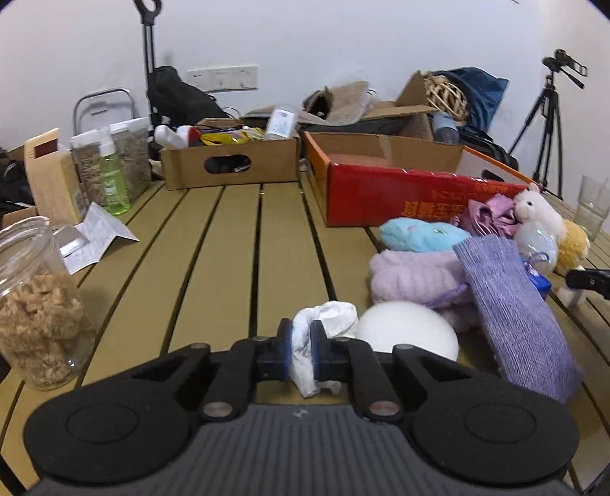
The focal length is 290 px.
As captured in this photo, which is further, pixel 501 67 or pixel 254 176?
pixel 501 67

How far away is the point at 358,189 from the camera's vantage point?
27.1 centimetres

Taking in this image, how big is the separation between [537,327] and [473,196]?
205mm

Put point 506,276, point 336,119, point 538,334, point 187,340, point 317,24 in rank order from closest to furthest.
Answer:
point 538,334 → point 506,276 → point 187,340 → point 336,119 → point 317,24

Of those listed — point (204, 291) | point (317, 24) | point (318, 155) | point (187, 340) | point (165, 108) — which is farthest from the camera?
point (317, 24)

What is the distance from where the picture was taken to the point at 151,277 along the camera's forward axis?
0.23 metres

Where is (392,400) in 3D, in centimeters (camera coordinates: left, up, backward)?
(-2.3, -3.6, -6.3)

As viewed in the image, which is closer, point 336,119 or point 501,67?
point 336,119

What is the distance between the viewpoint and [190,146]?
0.41 meters

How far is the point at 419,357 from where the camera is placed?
0.274 feet

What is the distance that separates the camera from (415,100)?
2.186ft

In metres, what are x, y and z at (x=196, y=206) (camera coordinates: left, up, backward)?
(0.139, 0.065, -0.354)

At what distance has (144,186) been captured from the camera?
16.52 inches

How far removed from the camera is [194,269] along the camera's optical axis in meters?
0.24

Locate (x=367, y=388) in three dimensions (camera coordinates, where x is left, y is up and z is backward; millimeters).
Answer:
(-18, -36, -69)

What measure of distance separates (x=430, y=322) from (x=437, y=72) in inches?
40.29

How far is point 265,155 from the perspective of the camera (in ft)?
1.32

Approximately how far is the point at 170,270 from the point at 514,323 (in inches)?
10.26

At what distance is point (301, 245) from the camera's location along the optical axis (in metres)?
0.27

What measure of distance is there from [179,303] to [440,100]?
980 millimetres

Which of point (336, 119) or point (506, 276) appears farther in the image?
point (336, 119)

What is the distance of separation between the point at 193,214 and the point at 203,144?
0.15 metres

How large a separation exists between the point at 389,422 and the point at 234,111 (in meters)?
1.03
